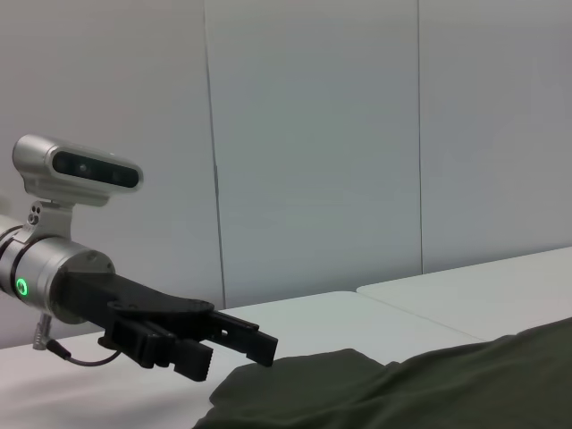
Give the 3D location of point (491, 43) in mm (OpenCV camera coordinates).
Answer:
(381, -329, 1040)

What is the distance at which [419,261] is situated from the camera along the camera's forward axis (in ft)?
3.422

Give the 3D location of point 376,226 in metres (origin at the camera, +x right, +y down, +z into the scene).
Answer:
(0.158, 0.019, 0.997)

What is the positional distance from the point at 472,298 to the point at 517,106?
0.456 meters

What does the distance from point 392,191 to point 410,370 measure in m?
0.485

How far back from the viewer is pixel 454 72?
101.7cm

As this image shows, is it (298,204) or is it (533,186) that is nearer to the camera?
(298,204)

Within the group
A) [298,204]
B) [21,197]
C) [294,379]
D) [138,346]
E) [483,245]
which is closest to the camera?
[138,346]

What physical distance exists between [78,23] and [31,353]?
17.76 inches

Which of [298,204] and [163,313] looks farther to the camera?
[298,204]

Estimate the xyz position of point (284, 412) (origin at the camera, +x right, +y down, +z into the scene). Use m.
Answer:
(-0.006, 0.175, 0.485)

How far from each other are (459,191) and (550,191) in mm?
226

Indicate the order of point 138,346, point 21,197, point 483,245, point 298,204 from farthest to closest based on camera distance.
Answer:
point 483,245 > point 298,204 > point 21,197 > point 138,346

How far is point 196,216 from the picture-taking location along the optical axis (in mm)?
868

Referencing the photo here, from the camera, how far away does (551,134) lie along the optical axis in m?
1.121

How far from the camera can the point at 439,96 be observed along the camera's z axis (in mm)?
1011

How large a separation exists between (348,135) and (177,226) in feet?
1.102

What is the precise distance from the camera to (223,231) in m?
0.888

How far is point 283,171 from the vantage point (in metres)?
0.916

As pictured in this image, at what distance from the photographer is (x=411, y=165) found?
1.009 metres

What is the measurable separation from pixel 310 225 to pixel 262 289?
0.138 meters

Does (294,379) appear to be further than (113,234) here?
No

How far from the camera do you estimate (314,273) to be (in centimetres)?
95.9
